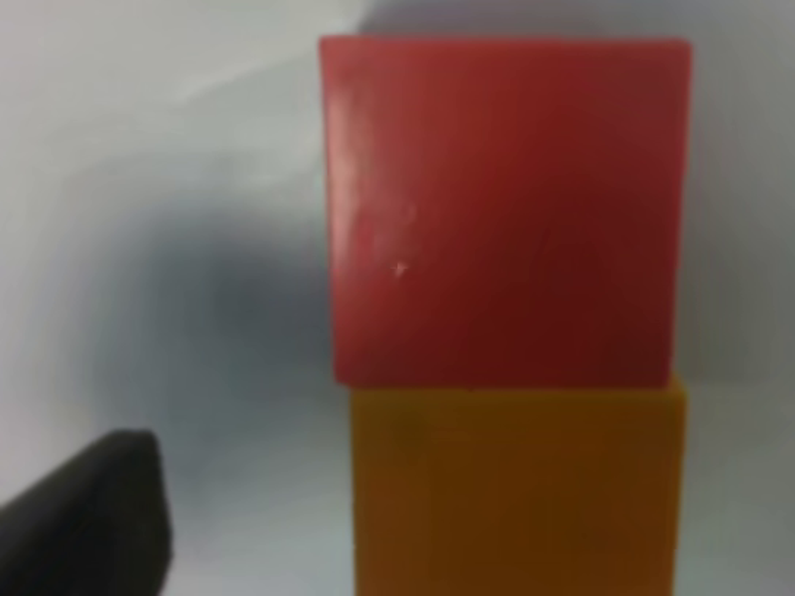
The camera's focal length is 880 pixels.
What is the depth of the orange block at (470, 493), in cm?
10.0
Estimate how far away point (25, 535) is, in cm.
9.0
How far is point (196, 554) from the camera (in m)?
0.14
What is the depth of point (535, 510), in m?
0.10
